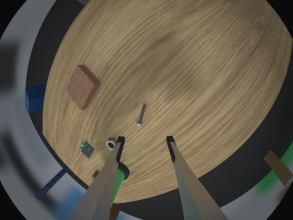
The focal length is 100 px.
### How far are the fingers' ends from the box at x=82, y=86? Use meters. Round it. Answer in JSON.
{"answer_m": 0.21}

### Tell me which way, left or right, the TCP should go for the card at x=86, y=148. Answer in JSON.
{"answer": "left"}

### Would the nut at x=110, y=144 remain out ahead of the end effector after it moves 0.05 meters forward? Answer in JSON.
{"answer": true}

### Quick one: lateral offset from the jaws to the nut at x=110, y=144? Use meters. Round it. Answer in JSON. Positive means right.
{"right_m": -0.10}

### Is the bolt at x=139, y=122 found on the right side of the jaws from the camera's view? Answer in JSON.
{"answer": false}

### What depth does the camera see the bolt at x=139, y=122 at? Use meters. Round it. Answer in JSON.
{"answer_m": 0.23}

